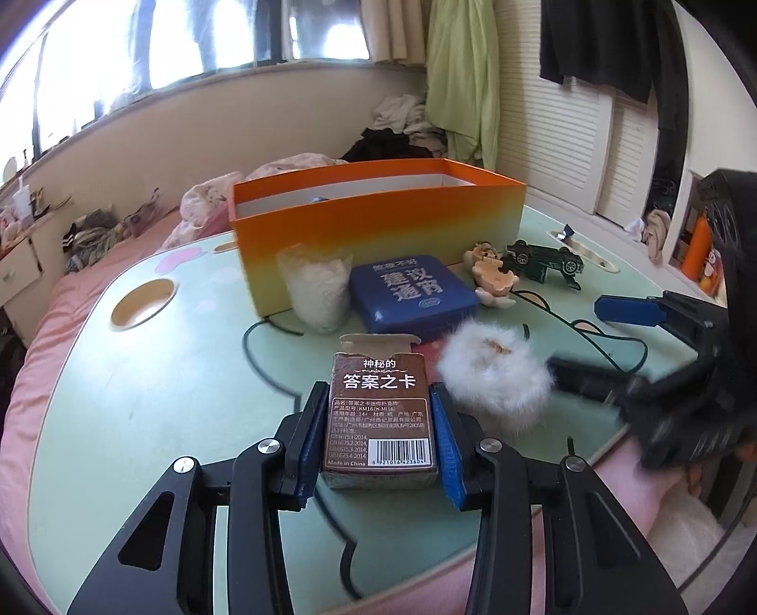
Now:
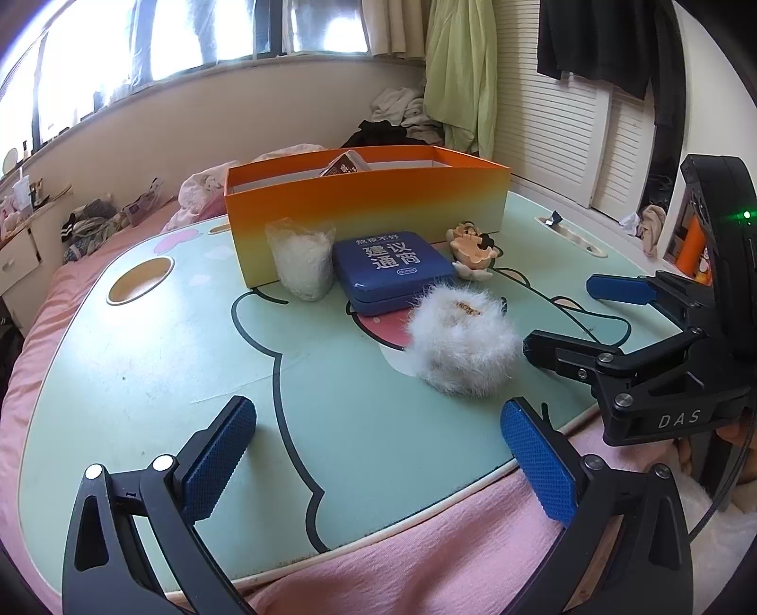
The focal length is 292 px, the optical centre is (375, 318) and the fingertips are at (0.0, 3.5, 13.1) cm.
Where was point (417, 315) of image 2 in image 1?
[447, 357]
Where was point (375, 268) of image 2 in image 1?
[396, 300]
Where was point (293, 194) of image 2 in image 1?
[306, 218]
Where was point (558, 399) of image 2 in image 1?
[583, 432]
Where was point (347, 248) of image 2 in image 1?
[363, 275]
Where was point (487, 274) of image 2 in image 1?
[510, 302]
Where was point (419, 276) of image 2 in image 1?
[442, 308]
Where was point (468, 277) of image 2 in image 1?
[490, 304]
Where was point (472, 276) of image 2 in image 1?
[495, 304]
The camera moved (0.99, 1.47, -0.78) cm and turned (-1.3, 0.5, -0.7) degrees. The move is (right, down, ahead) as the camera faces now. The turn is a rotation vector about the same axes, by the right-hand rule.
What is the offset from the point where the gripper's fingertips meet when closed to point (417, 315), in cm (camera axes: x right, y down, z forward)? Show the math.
In image 1: (447, 357)
Lens distortion: small
Without the rotation = (447, 357) rotated by (1.3, -0.5, 0.7) degrees = (444, 351)
Shift in y = 351 − 315 = 36 px
Pixels from centre = 351 − 318 = 33 px
Depth = (focal length × move down − pixels from centre × move ahead) ÷ shift = (292 × 1.47 − 33 × (-0.78)) ÷ 36 = (429.24 − (-25.74)) ÷ 36 = 454.98 ÷ 36 = 12.6 cm
Right of the camera = (x − centre x) × depth ÷ focal length = (417 − 375) × 12.6 ÷ 292 = 1.8 cm
Down from the camera = (y − centre y) × depth ÷ focal length = (315 − 318) × 12.6 ÷ 292 = -0.1 cm
Offset = (right, down, depth) − fingertips = (1.8, -0.1, 12.6) − (0.0, 3.5, 13.1) = (1.8, -3.6, -0.5) cm
Between the fingers? no
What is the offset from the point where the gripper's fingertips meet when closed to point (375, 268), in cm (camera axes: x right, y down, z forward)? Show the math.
In image 1: (396, 300)
Lens distortion: small
Without the rotation = (396, 300) rotated by (1.3, -0.5, 0.7) degrees = (394, 294)
Shift in y = 294 − 268 = 26 px
Pixels from centre = 294 − 318 = -24 px
Depth = (focal length × move down − pixels from centre × move ahead) ÷ shift = (292 × 1.47 − (-24) × (-0.78)) ÷ 26 = (429.24 − 18.72) ÷ 26 = 410.52 ÷ 26 = 15.8 cm
Right of the camera = (x − centre x) × depth ÷ focal length = (375 − 375) × 15.8 ÷ 292 = 0.0 cm
Down from the camera = (y − centre y) × depth ÷ focal length = (268 − 318) × 15.8 ÷ 292 = -2.7 cm
Offset = (right, down, depth) − fingertips = (0.0, -2.7, 15.8) − (0.0, 3.5, 13.1) = (0.0, -6.2, 2.7) cm
Between the fingers? no
